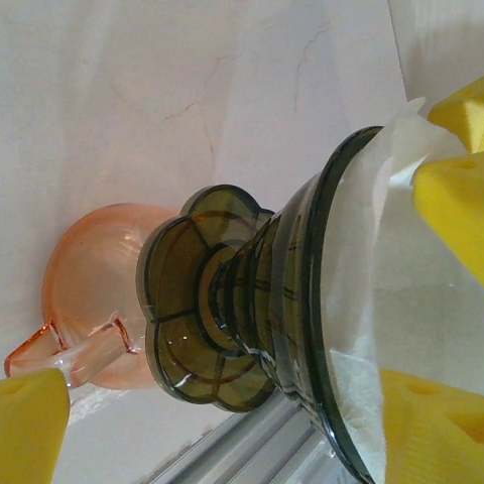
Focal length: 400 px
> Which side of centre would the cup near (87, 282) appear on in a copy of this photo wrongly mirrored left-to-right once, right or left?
Right
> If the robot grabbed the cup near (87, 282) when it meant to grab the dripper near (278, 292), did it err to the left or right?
Left
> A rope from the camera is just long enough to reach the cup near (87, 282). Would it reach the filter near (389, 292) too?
Yes
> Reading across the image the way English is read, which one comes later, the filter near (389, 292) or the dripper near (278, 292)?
The filter
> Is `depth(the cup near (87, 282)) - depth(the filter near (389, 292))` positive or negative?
Positive
